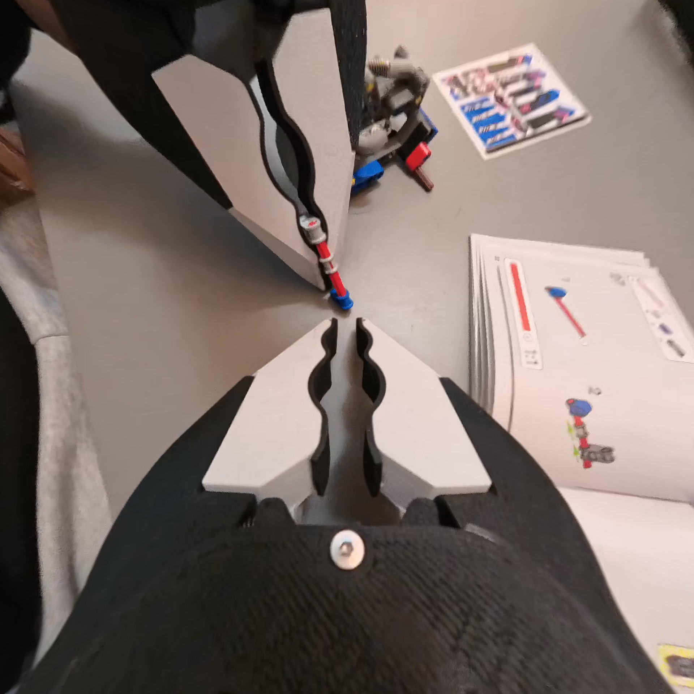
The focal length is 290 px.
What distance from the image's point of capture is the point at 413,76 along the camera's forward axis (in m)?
0.158

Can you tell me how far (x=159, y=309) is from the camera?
0.163m

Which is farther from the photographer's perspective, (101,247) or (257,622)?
(101,247)

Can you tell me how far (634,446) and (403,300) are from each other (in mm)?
124

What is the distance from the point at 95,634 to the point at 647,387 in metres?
0.199

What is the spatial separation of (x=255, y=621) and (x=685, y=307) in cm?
25.2

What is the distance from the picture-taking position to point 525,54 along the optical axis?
216 mm

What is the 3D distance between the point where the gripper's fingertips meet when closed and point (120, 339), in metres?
0.124

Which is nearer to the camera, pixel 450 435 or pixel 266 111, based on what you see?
pixel 450 435

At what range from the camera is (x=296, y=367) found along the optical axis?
0.098 meters

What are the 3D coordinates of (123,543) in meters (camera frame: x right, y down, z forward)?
(-0.041, 0.036, 0.054)

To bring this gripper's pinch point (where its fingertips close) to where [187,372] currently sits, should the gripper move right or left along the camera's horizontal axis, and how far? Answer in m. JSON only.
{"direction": "left", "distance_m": 0.085}

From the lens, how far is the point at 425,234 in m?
0.178

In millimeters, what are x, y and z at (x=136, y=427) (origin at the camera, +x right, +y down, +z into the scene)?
(-106, 41, 147)

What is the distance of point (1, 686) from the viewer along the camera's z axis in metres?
0.150

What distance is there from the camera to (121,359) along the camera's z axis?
15.6 centimetres

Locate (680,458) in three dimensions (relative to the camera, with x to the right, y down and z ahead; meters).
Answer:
(0.146, 0.049, 0.127)

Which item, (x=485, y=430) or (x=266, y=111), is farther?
(x=266, y=111)

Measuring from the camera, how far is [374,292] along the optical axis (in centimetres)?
16.9

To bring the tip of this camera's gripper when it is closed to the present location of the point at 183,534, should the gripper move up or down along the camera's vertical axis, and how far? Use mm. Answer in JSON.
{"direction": "down", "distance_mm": 50}

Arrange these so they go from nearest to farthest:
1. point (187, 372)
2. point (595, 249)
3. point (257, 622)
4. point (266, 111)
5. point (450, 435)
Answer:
point (257, 622) → point (450, 435) → point (187, 372) → point (595, 249) → point (266, 111)

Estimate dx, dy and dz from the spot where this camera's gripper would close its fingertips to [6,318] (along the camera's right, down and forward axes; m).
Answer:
(-0.229, -0.005, 0.043)

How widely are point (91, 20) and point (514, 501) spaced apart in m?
0.158

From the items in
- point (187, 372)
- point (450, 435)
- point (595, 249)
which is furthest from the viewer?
point (595, 249)

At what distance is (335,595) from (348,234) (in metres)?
0.171

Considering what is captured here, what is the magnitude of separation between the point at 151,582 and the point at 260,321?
129mm

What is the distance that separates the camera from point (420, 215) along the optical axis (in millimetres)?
182
